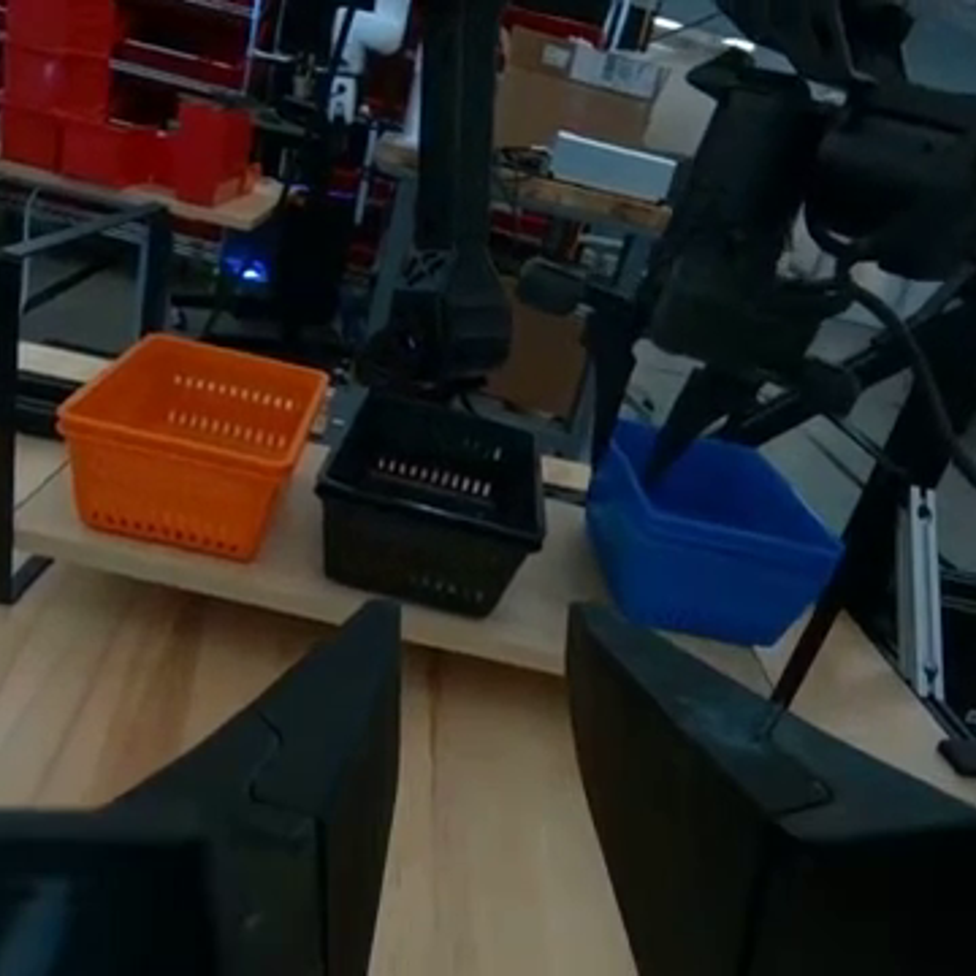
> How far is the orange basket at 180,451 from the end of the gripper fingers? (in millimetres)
It's 328 mm.
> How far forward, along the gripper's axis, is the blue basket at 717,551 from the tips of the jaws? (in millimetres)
Close to 302 mm.
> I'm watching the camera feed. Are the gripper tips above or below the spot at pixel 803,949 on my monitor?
The gripper tips appear above the spot at pixel 803,949 in the image.
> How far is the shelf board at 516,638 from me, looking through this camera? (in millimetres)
Roughly 453 mm.
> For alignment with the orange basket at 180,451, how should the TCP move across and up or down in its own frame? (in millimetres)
Move 123 mm left and 66 mm down.
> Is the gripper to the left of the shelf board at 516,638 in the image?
yes
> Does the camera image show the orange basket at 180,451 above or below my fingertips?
In the camera image, the orange basket at 180,451 is above the fingertips.
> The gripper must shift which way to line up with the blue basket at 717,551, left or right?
Right, judging by the image.
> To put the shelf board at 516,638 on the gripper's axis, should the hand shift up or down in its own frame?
In the end effector's frame, the vertical direction toward the shelf board at 516,638 is down.
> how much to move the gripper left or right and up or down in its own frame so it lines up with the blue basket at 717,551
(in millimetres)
It's 137 mm right and 119 mm down in the gripper's frame.
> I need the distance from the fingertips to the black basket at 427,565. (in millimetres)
330 mm away.
